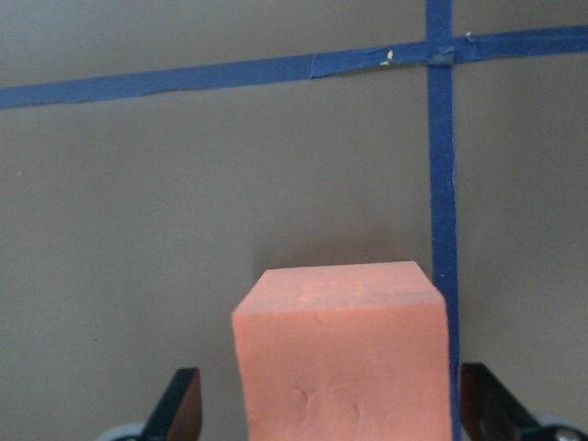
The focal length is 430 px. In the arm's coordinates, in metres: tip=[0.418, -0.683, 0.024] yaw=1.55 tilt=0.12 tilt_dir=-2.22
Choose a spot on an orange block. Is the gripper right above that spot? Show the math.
Orange block: at (342, 344)
Where the gripper would land: (327, 375)
Offset right in the image ≈ 0.006 m
Offset up in the image ≈ 0.024 m
Image right, in the arm's axes = (cos(yaw), sin(yaw)) = (cos(1.55), sin(1.55)) = (0.021, 1.000)
Image up, in the arm's axes = (-sin(yaw), cos(yaw)) = (-1.000, 0.021)
Move = offset right × image right + offset up × image up = 0.006 × (0.021, 1.000) + 0.024 × (-1.000, 0.021) = (-0.024, 0.007) m
Target = tip + move = (0.418, -0.683) + (-0.024, 0.007) = (0.394, -0.676) m
Length of the move = √((-0.024)² + 0.007²) = 0.025 m
Lined up (within 0.02 m)? 0.025 ≥ 0.02, so no
